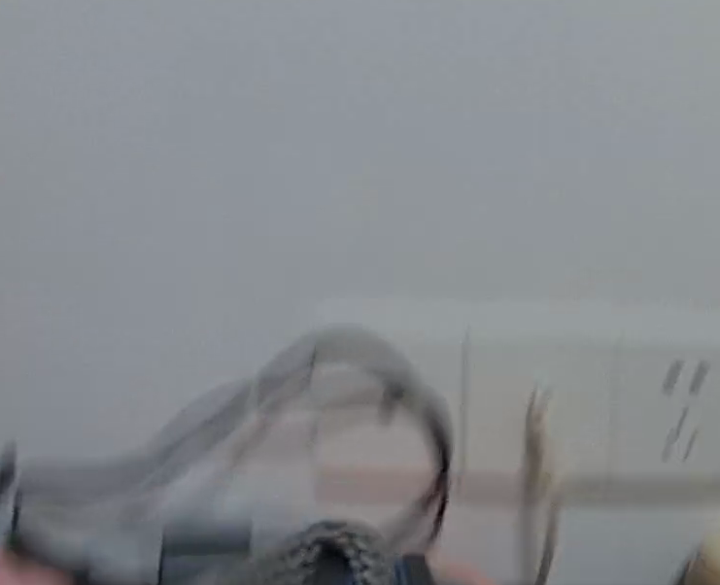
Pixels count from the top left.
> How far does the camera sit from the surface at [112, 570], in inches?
About 16.2 in.
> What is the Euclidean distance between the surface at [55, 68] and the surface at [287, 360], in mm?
They're about 232 mm apart.
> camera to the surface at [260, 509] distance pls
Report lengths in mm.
About 409 mm from the camera.
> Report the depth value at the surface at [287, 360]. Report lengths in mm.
Maybe 400 mm.
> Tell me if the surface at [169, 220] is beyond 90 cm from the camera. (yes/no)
no
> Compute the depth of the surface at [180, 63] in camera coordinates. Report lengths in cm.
I'd say 39.5 cm.
